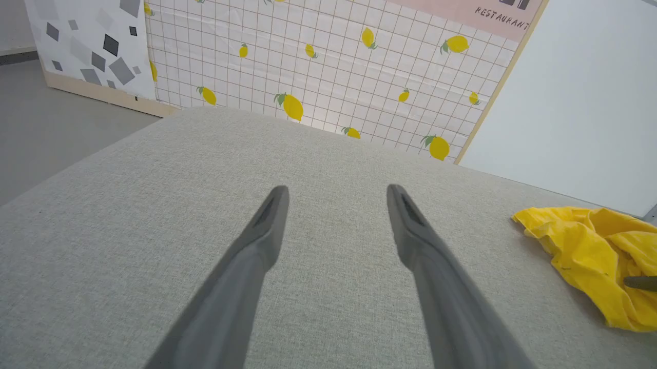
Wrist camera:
The point at (x=76, y=281) is how far from the camera? (Unit: cm) Round it. Number only. -> 17
Work out how far the point at (x=59, y=35) is from the camera's viewpoint. (Unit: cm) Round it. Number only. -> 94
Of the point at (x=427, y=247) and the point at (x=271, y=302), which has the smaller depth? -> point at (x=427, y=247)
Tell me the distance from the viewpoint to the point at (x=443, y=209). (Unit: cm) Round it. Number only. -> 32
